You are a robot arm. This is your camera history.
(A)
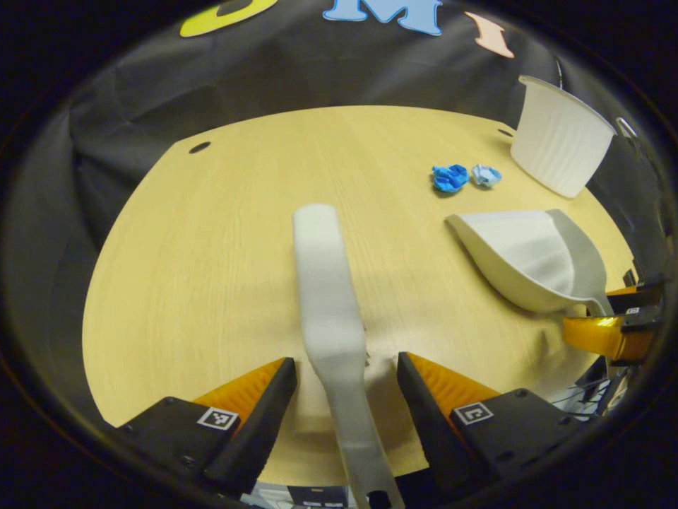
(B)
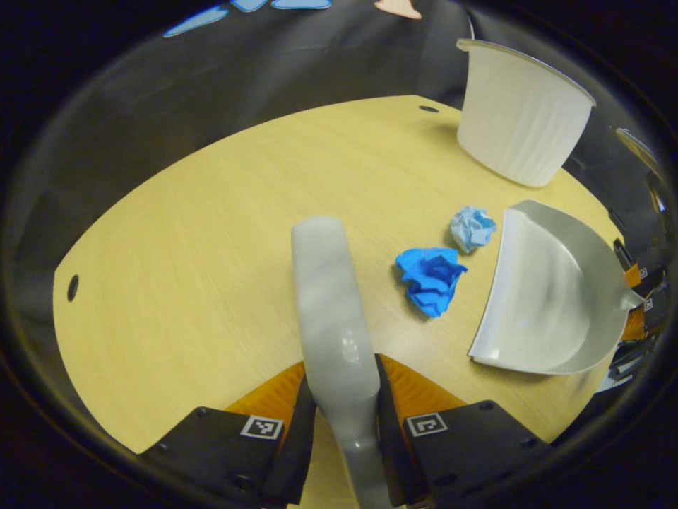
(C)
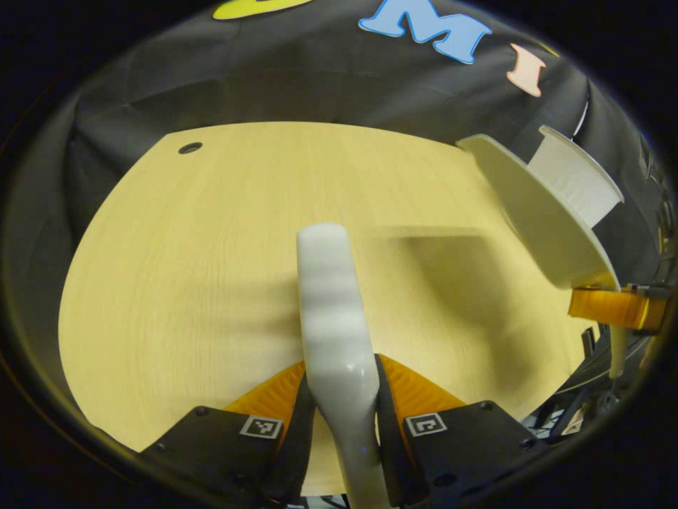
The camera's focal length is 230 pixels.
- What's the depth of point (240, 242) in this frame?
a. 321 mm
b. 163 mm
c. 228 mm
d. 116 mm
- c
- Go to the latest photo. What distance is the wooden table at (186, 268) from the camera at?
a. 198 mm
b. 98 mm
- a
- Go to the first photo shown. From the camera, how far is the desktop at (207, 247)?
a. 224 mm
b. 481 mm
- a
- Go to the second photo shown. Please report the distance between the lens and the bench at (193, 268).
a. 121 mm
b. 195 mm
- b
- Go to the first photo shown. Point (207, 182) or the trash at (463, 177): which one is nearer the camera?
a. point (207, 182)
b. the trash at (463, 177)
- b
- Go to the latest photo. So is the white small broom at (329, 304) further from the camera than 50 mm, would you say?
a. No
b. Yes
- b
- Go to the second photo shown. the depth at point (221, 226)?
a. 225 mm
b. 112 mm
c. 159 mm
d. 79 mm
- a
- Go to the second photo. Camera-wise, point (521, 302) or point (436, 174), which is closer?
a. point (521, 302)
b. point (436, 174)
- a
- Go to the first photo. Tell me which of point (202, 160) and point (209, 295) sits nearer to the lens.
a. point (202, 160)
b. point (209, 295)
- b
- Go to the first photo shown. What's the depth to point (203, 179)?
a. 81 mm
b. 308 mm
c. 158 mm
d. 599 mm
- b
